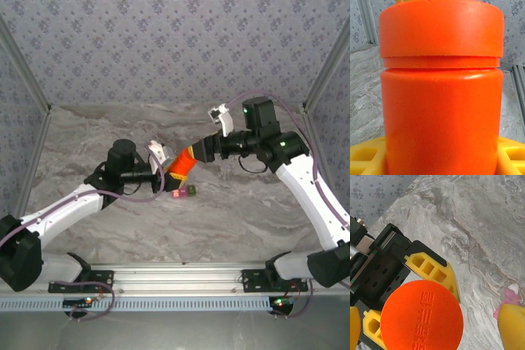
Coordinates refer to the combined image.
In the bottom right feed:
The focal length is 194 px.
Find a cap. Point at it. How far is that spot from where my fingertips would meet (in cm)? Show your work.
Where the fingertips would meet: at (428, 314), depth ≈ 9.3 cm
Cap: at (421, 320), depth ≈ 11.2 cm
Forward = object depth - fingertip depth = 11.2 - 9.3 = 1.9 cm
Right of the fingertips ≈ -0.4 cm
Down from the fingertips ≈ 1.1 cm
Distance = √(forward² + right² + down²) = √(1.9² + (-0.4)² + 1.1²) = 2.2 cm
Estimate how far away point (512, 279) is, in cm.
39.2
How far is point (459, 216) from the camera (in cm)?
54.1
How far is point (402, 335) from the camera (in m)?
0.11
